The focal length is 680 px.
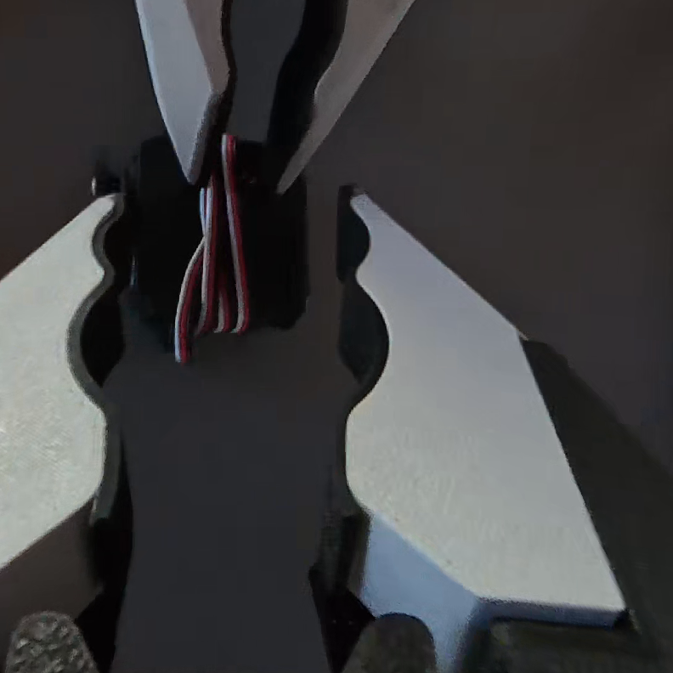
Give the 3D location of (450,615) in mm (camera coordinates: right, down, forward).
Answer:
(10, 25, 69)

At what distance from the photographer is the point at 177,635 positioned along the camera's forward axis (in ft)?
0.521

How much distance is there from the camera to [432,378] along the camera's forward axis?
0.091m

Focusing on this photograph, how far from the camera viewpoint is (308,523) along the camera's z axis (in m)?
0.174

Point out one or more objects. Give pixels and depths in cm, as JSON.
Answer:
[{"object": "small black servo motor", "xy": [274, 262], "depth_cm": 15.3}]

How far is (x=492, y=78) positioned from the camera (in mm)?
211

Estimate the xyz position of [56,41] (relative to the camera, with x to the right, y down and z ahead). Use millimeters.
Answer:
(-72, -76, 159)

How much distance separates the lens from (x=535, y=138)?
21.5 centimetres

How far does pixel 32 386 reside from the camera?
0.083m

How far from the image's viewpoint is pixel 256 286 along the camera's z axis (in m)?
0.151

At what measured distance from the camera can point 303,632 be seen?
171 millimetres
